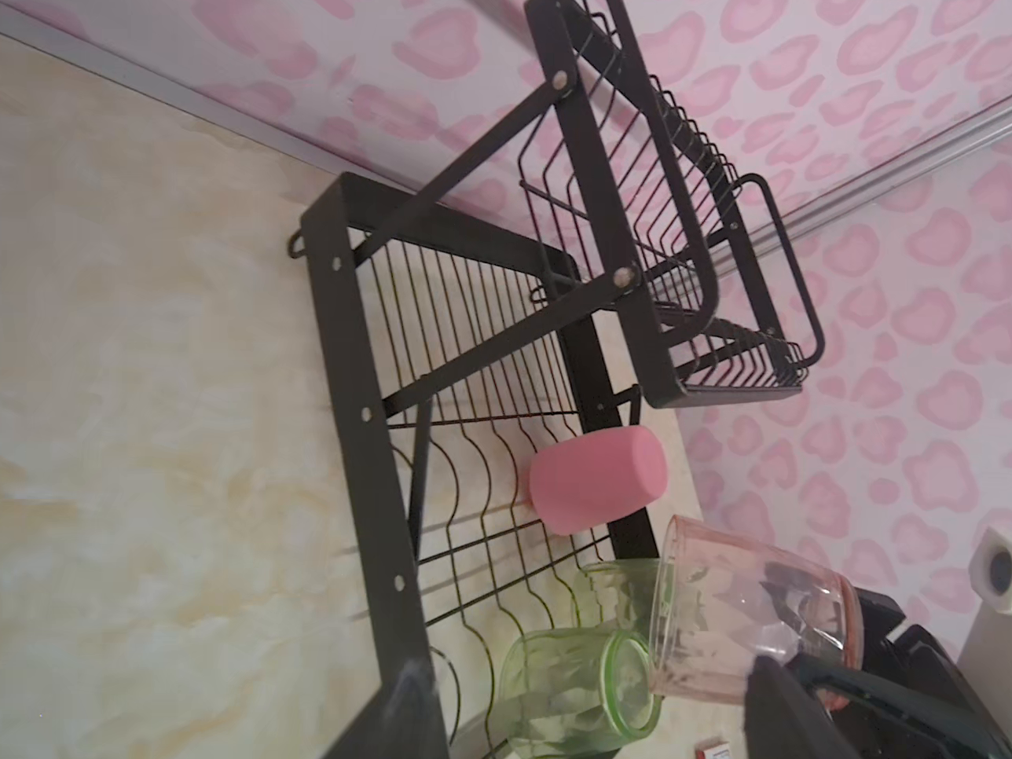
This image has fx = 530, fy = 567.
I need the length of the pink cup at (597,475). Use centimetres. 12.2
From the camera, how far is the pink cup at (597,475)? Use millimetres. 434
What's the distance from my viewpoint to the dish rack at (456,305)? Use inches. 19.2
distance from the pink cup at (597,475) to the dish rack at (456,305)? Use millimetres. 197
